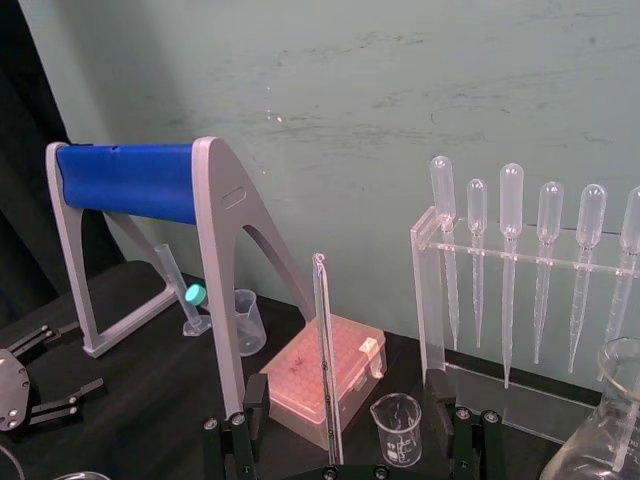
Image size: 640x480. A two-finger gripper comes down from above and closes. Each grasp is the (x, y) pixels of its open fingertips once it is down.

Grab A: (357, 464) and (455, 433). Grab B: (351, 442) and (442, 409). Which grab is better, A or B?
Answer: A

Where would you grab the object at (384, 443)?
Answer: [[365, 437], [436, 428]]

